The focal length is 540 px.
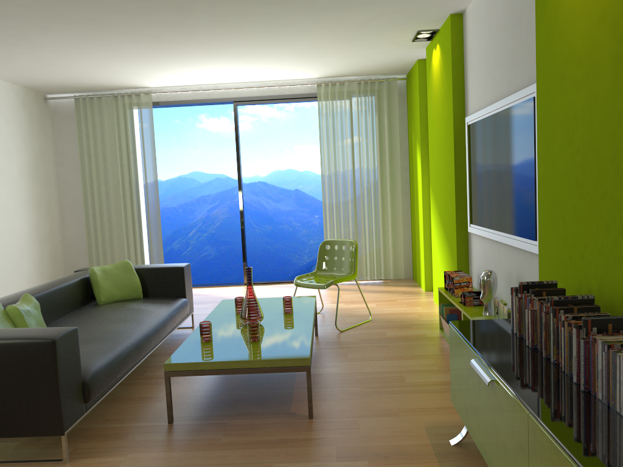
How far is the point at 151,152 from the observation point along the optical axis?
6.97 metres

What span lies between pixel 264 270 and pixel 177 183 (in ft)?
9.79

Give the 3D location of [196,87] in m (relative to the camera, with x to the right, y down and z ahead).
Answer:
(-1.50, -1.89, 7.01)

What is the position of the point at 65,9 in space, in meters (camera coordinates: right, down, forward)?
(-1.77, -1.61, 3.88)

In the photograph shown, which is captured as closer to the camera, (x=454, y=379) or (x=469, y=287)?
(x=454, y=379)

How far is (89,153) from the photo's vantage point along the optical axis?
7.02 metres

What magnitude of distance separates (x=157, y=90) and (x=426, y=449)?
19.3ft

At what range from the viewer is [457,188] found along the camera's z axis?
456 centimetres

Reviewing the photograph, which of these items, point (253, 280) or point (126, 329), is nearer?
point (126, 329)

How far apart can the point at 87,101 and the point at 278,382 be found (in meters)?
5.06

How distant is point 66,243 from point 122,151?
1488 mm

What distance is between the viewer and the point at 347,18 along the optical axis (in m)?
4.42

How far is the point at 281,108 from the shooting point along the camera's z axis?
1312 centimetres

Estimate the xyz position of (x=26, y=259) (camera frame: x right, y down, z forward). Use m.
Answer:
(-3.36, 0.31, 6.35)

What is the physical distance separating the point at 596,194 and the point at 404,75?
5.11 m

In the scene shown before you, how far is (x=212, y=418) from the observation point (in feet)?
10.0

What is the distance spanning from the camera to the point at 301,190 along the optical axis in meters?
13.3

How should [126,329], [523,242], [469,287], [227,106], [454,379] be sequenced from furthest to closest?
[227,106]
[469,287]
[126,329]
[523,242]
[454,379]

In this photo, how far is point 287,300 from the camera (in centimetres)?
400

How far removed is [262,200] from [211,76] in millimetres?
6966

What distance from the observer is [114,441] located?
9.26 feet

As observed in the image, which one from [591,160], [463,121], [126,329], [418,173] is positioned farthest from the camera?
[418,173]

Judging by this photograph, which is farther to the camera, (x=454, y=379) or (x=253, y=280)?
(x=253, y=280)
